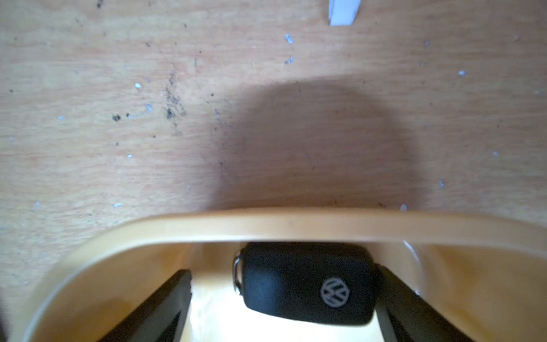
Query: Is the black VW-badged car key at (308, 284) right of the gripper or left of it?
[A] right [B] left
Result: A
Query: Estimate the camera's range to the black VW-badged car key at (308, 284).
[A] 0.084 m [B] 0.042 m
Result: A
